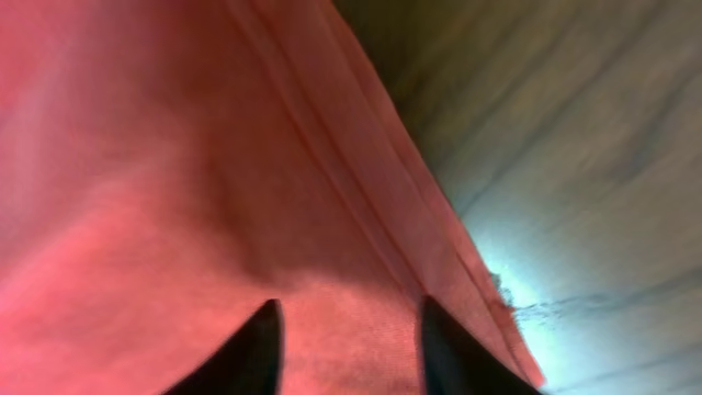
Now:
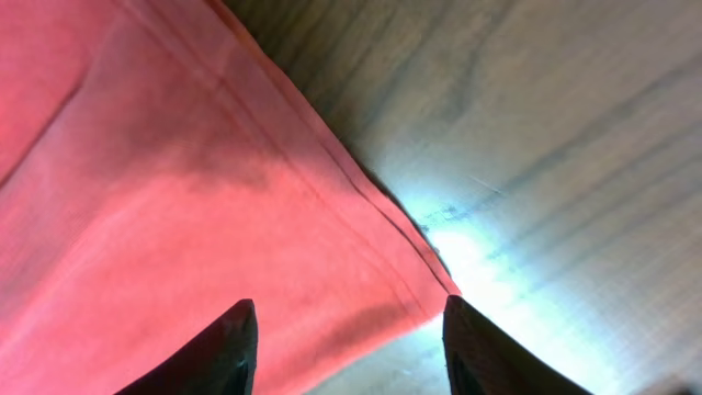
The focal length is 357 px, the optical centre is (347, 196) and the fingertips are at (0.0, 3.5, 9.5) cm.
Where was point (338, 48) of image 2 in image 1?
[478, 77]
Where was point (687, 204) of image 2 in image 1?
out of view
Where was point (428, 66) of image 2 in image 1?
[599, 109]
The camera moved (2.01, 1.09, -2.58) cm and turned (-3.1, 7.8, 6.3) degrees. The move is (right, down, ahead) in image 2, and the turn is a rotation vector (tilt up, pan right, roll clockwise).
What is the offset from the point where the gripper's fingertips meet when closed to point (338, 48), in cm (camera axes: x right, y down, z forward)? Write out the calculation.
In image 1: (478, 77)
Lens distortion: small
With the camera's turn undone = (478, 77) rotated by (3.1, -7.8, -6.3) degrees = (413, 49)
Disparity in x = 413 - 338 = 75 px
Pixels from centre = 413 - 347 = 66 px
Depth = (focal length * move right - pixels from centre * move ahead) / disparity = (357 * 2.01 - 66 * (-2.58)) / 75 = (717.57 - (-170.28)) / 75 = 887.85 / 75 = 11.8 cm
Right of the camera = (x - centre x) * depth / focal length = (338 - 347) * 11.8 / 357 = -0.3 cm
Down from the camera = (y - centre y) * depth / focal length = (48 - 196) * 11.8 / 357 = -4.9 cm
Offset = (right, down, depth) - fingertips = (-0.3, -4.9, 11.8) - (0.0, 3.5, 9.5) = (-0.3, -8.4, 2.3) cm
Between the fingers? no
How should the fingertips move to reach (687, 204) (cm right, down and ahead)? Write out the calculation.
In image 1: out of view, so can't triangulate
Depth by eye ≈ 14.7 cm
Right of the camera = (x - centre x) * depth / focal length = (687 - 347) * 14.7 / 357 = 14.0 cm
Down from the camera = (y - centre y) * depth / focal length = (204 - 196) * 14.7 / 357 = 0.3 cm
Offset = (right, down, depth) - fingertips = (14.0, 0.3, 14.7) - (0.0, 3.5, 9.5) = (14.0, -3.2, 5.2) cm
Between the fingers? no
